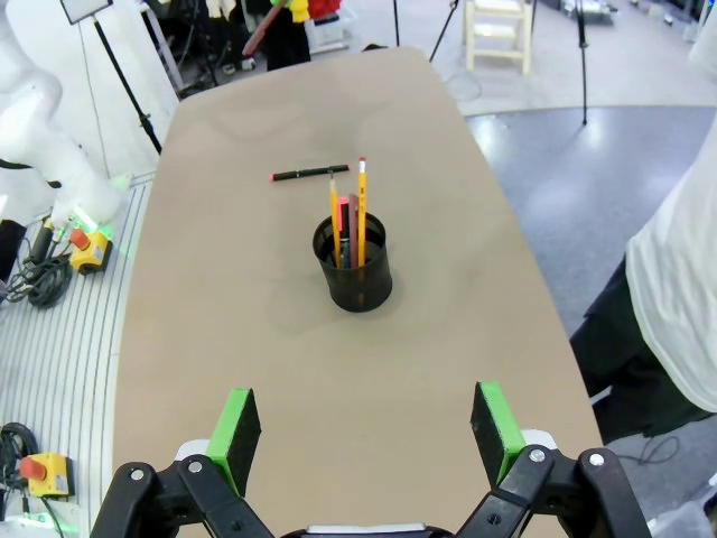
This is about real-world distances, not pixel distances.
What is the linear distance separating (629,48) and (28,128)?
3.900 m

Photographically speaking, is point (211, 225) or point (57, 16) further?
point (57, 16)

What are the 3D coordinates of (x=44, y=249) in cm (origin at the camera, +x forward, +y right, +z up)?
(82.6, -81.4, 7.9)

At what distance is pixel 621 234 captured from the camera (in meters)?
1.583

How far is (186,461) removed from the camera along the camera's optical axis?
104mm

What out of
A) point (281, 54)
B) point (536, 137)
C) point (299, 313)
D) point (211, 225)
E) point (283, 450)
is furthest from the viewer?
point (536, 137)

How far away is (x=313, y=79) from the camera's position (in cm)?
82.0

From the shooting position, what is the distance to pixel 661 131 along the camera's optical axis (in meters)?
1.912

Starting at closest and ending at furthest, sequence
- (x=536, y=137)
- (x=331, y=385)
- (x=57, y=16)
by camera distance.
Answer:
(x=331, y=385) < (x=57, y=16) < (x=536, y=137)

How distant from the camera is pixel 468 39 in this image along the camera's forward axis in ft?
7.461

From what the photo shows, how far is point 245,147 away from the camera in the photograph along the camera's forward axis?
72.0 cm

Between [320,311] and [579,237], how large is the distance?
151.7 centimetres

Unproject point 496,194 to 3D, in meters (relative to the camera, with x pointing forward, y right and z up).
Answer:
(0.577, 0.207, 0.128)

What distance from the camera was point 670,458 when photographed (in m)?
1.033

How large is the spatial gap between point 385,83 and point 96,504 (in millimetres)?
977

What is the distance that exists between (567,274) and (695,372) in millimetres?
1174

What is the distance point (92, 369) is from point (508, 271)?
0.753 m

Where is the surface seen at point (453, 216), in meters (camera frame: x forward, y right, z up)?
(0.565, 0.135, 0.090)

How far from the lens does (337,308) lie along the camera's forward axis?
51.3 cm

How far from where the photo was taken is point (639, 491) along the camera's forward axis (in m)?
1.006

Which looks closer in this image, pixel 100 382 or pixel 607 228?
pixel 100 382

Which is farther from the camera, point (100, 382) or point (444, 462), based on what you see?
point (100, 382)

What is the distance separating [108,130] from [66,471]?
161.0cm
